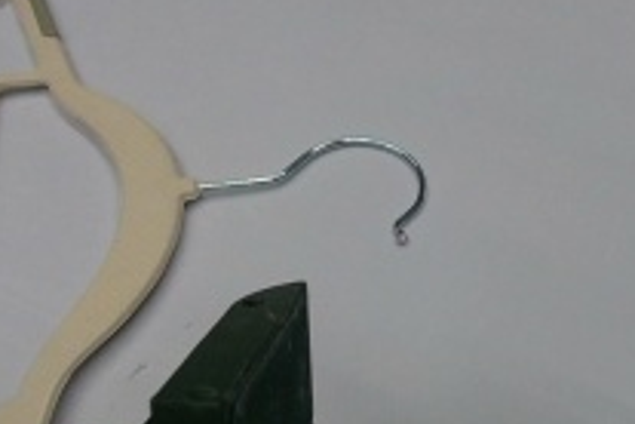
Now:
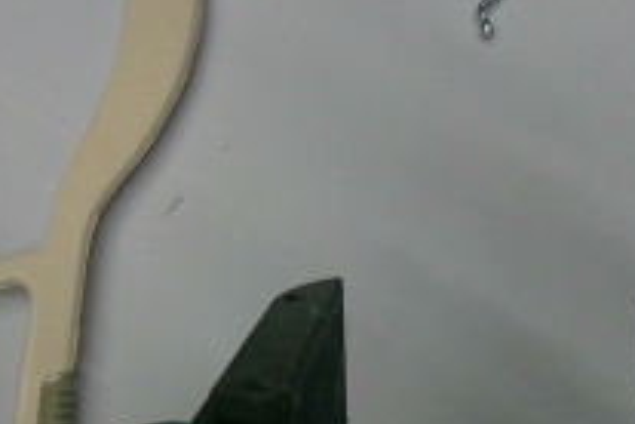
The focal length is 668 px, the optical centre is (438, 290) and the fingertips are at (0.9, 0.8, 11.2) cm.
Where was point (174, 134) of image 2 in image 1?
[145, 316]
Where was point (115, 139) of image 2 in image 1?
[95, 315]
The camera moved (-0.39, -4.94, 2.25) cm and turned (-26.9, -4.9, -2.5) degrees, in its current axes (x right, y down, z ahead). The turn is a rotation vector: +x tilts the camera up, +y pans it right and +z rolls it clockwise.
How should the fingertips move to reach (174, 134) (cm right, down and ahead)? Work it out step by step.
Same point in image 1: (145, 316)
Lens distortion: small
Corrected for the turn = (145, 316) rotated by (26.9, 4.9, 2.5) degrees = (192, -25)
Shift in y = -25 − 134 = -159 px
Pixels from centre = -25 − 290 = -315 px
Depth = (focal length × move down − pixels from centre × move ahead) / shift = (668 × (-4.94) − (-315) × 2.25) / (-159) = (-3299.92 − (-708.75)) / (-159) = -2591.17 / (-159) = 16.3 cm
Right of the camera = (x − centre x) × depth / focal length = (174 − 438) × 16.3 / 668 = -6.4 cm
Down from the camera = (y − centre y) × depth / focal length = (134 − 290) × 16.3 / 668 = -3.8 cm
From the fingertips = (right, down, depth) − fingertips = (-6.4, -3.8, 16.3) − (0.9, 0.8, 11.2) = (-7.3, -4.6, 5.1) cm
Would closing now pinch that exact spot? no
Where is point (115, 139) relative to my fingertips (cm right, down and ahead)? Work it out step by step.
Same point in image 1: (95, 315)
Lens distortion: small
Corrected for the turn = (95, 315) rotated by (26.9, 4.9, 2.5) degrees = (141, -28)
Shift in y = -28 − 139 = -167 px
Pixels from centre = -28 − 290 = -318 px
Depth = (focal length × move down − pixels from centre × move ahead) / shift = (668 × (-4.94) − (-318) × 2.25) / (-167) = (-3299.92 − (-715.5)) / (-167) = -2584.42 / (-167) = 15.5 cm
Right of the camera = (x − centre x) × depth / focal length = (115 − 438) × 15.5 / 668 = -7.5 cm
Down from the camera = (y − centre y) × depth / focal length = (139 − 290) × 15.5 / 668 = -3.5 cm
From the fingertips = (right, down, depth) − fingertips = (-7.5, -3.5, 15.5) − (0.9, 0.8, 11.2) = (-8.4, -4.3, 4.3) cm
Would closing now pinch that exact spot? no
